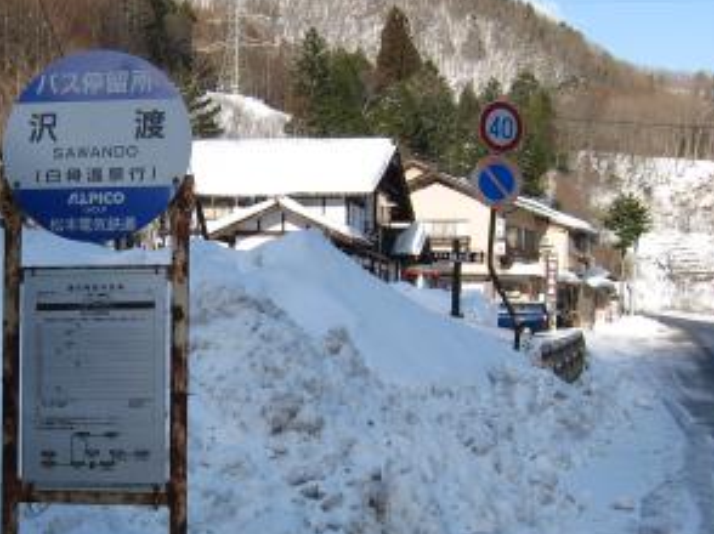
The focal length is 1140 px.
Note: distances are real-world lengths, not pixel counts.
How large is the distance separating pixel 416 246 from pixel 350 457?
152 ft

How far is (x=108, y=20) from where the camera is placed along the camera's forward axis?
35.4 m

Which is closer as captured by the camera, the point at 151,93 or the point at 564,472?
the point at 151,93

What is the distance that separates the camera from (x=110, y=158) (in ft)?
10.8

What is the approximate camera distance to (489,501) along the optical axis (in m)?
7.99

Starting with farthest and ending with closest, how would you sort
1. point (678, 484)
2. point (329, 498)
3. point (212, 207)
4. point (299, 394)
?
1. point (212, 207)
2. point (678, 484)
3. point (299, 394)
4. point (329, 498)

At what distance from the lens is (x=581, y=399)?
14.5 m

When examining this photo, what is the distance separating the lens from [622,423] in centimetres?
1535

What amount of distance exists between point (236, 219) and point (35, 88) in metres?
37.0

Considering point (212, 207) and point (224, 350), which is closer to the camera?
point (224, 350)

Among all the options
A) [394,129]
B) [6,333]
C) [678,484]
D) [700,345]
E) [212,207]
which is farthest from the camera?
[394,129]

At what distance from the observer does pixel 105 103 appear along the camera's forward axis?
3.29 m

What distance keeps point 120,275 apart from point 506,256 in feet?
200

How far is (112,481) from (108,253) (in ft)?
28.1

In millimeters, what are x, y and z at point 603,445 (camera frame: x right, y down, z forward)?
(2778, 2035, 13117)

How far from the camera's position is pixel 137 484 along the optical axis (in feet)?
10.6

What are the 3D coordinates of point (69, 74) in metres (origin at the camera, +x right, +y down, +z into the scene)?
(-0.84, -0.56, 3.31)

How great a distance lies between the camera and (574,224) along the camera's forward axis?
71.6 m

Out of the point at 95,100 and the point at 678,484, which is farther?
the point at 678,484

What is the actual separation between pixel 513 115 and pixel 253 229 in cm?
2828

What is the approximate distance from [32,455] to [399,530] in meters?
3.74

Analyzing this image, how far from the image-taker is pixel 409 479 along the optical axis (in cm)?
716

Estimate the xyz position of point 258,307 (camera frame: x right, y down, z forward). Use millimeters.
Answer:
(-787, 320, 9054)
